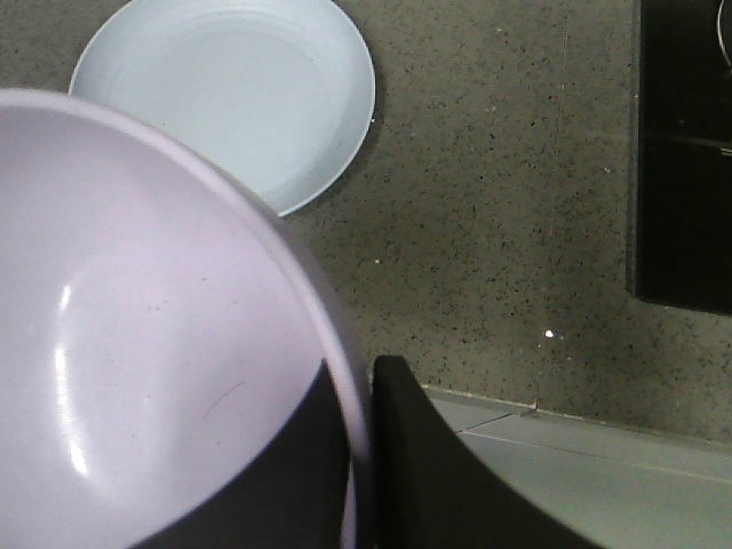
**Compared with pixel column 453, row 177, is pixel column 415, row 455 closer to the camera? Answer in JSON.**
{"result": true}

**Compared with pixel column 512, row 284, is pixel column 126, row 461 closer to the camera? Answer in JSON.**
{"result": true}

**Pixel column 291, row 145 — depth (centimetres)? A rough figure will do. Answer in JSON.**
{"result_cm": 43}

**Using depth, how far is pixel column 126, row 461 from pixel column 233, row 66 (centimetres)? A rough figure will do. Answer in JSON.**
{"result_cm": 37}

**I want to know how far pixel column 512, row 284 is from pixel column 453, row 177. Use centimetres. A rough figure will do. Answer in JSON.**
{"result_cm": 9}

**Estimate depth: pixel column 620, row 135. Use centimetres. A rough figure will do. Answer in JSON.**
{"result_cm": 41}

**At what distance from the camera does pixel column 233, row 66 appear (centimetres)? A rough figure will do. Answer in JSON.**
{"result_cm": 46}

